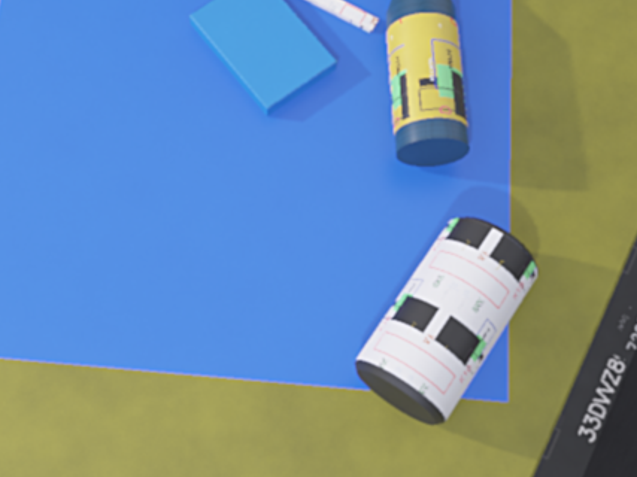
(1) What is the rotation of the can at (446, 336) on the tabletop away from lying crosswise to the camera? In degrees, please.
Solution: 56°.
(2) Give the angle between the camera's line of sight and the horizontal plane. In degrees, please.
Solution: 72°.
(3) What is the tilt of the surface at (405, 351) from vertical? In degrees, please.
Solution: 71°.
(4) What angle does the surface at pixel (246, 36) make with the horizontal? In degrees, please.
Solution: 0°.
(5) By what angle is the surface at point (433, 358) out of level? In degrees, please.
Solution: 10°.
